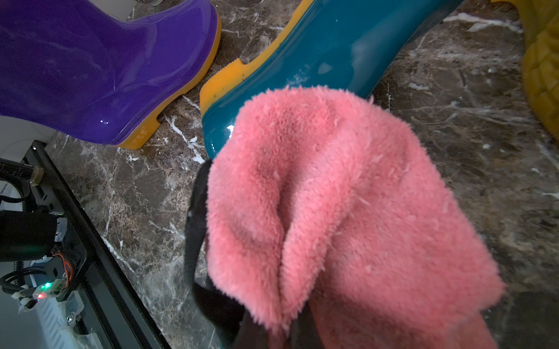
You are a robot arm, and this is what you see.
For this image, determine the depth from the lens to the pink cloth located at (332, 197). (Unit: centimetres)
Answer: about 7.2 centimeters
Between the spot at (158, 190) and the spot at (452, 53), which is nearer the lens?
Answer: the spot at (452, 53)
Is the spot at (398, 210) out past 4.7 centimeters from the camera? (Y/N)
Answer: Y
